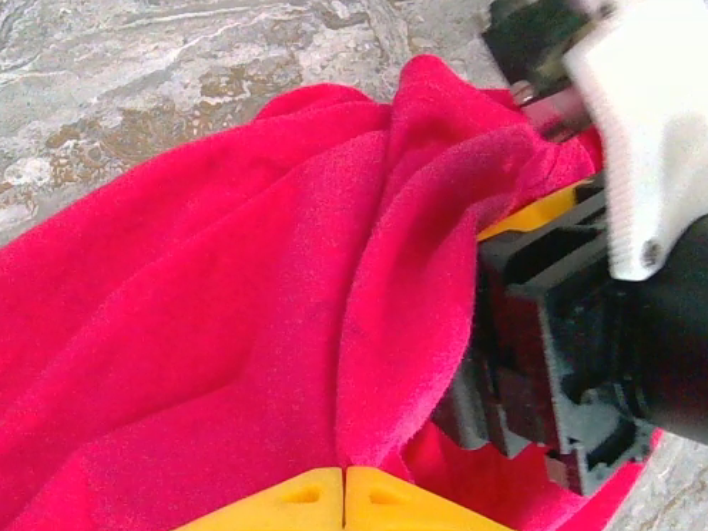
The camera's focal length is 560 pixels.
| pixel [697, 413] depth estimate (inches) | 5 |
| depth order pixel [626, 88] vs pixel [148, 440] - farther | pixel [148, 440] |
| camera depth of pixel [557, 440] (inches) | 5 |
| closer to camera (pixel [482, 161] vs pixel [379, 83]) | pixel [482, 161] |
| pixel [626, 88] ↔ pixel [697, 413] distance (inches) | 3 |
